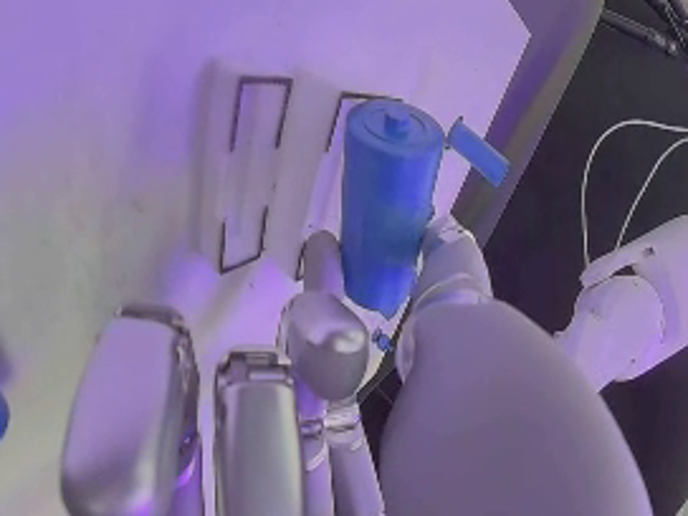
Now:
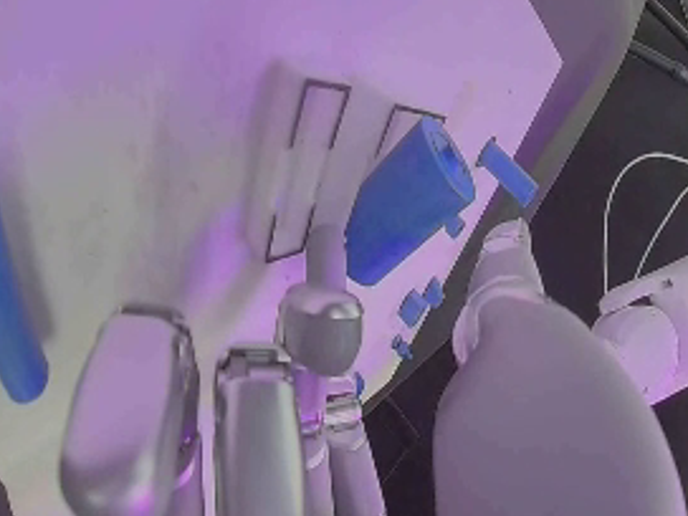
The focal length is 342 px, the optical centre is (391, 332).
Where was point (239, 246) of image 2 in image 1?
[193, 260]
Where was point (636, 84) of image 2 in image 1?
[608, 53]
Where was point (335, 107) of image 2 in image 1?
[277, 103]
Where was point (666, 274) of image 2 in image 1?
[648, 242]
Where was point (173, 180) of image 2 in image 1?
[114, 203]
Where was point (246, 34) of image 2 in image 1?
[176, 40]
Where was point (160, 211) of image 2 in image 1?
[104, 236]
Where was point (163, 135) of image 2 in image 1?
[98, 158]
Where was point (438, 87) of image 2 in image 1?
[396, 71]
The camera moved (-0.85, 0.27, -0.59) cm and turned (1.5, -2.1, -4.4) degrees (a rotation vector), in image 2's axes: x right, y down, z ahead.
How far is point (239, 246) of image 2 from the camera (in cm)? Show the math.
Same point in image 1: (193, 260)
Lens distortion: too large to triangulate
Estimated depth ≈ 11.9 cm
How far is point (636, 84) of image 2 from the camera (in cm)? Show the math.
Same point in image 1: (608, 53)
Lens distortion: too large to triangulate
Estimated depth ≈ 50.7 cm
